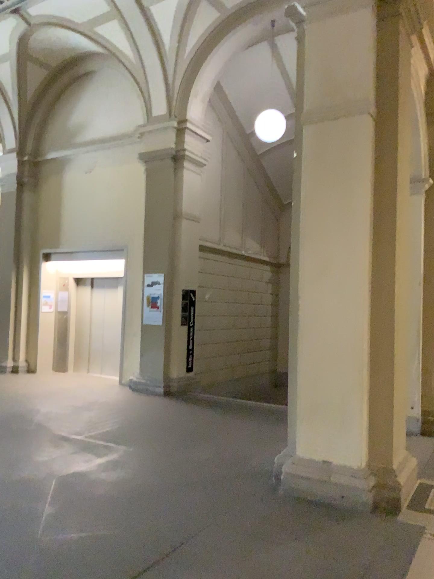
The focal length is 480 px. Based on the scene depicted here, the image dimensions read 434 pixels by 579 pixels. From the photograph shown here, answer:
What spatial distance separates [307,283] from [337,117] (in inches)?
54.9

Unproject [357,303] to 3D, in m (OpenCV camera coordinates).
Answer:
(1.11, 0.12, 3.85)

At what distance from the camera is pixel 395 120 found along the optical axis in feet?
13.7

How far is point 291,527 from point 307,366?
4.13 ft

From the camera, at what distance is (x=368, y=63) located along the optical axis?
13.0ft

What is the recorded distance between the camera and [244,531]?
10.7 ft

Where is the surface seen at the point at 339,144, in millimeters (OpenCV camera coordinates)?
(1002, -1183, 3986)

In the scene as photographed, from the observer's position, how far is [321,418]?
3963 millimetres

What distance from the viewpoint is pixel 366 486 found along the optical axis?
3760mm

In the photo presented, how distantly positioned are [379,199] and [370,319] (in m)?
0.98

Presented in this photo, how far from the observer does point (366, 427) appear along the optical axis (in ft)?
12.7

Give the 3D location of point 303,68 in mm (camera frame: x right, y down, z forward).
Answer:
(767, -1984, 4348)

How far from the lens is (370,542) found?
3139 mm

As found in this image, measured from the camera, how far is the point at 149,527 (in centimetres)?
326

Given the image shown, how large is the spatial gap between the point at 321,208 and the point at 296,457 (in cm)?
210

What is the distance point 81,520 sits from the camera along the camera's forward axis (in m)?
3.32

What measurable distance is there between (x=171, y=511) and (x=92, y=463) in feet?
4.16
